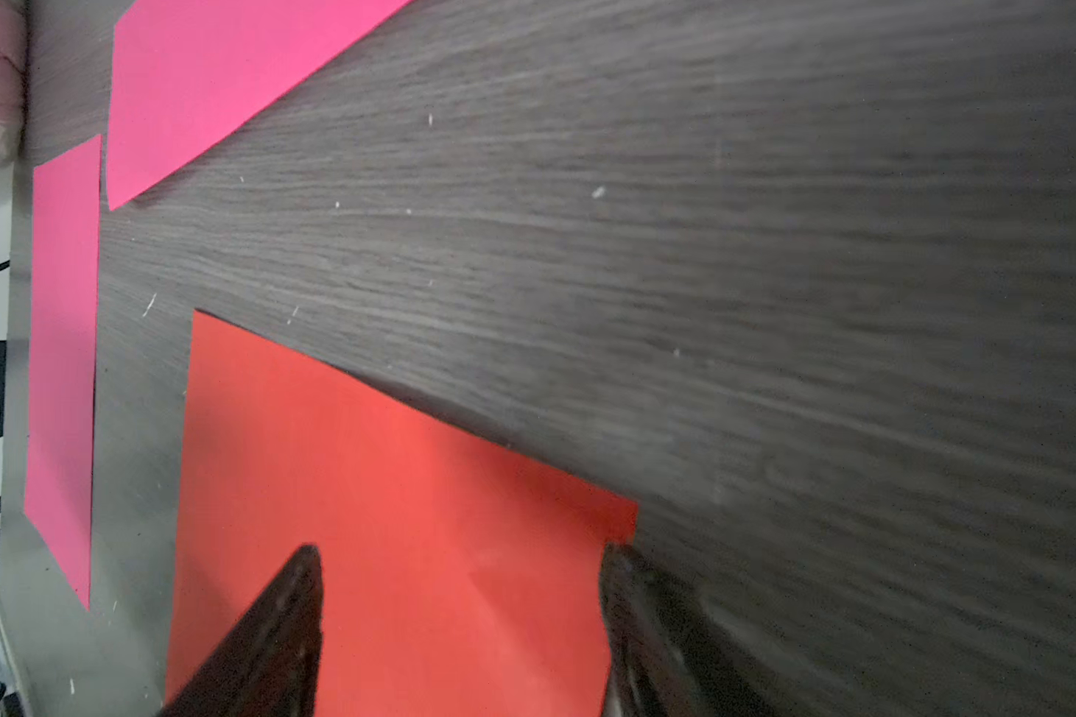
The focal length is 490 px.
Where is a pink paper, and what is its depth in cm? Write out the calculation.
Pixel: (62, 179)
Edges: (56, 561), (67, 151)
Span in the image = √((67 - 56)² + (561 - 151)²) = 410 px
Real span ≈ 29.5 cm
Distance = focal length × real span / span in the image = 490 × 29.5 / 410 = 35.3 cm
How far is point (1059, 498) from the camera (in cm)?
6.1
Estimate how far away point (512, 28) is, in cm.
11.3
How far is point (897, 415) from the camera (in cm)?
7.1
